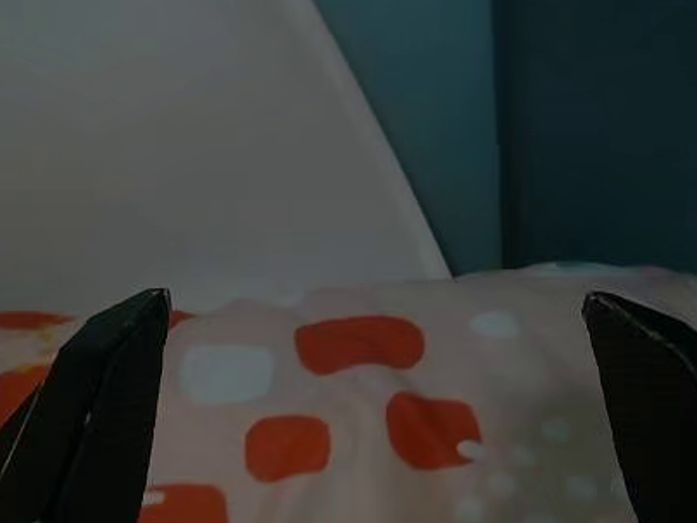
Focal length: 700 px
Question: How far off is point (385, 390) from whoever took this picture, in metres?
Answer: 0.38

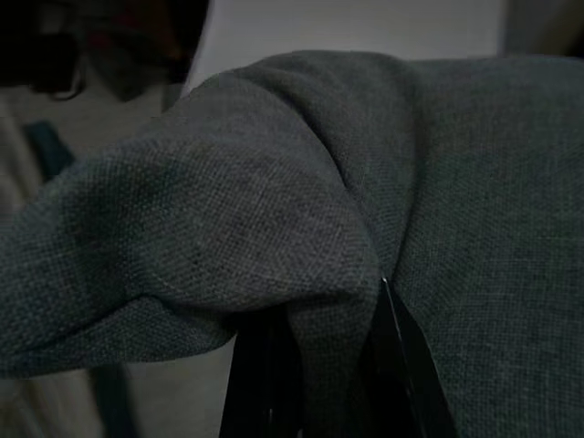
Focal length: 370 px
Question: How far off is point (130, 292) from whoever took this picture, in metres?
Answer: 0.07

